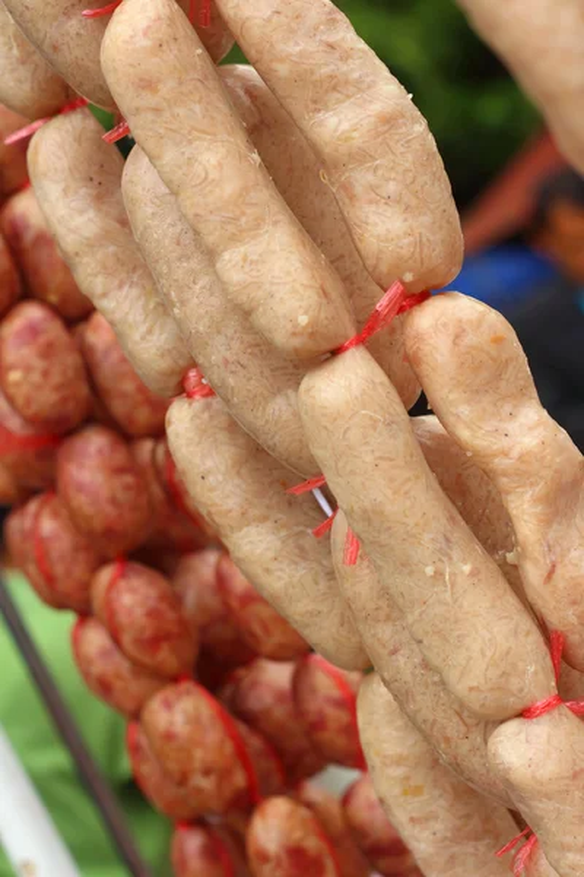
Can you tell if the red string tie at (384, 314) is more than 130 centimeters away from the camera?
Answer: no
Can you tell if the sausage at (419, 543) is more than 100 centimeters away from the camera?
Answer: no
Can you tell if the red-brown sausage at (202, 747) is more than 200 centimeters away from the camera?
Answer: no
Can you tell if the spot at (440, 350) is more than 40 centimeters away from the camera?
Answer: yes
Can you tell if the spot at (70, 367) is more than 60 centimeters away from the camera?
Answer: yes
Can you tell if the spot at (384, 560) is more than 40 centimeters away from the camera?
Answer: yes
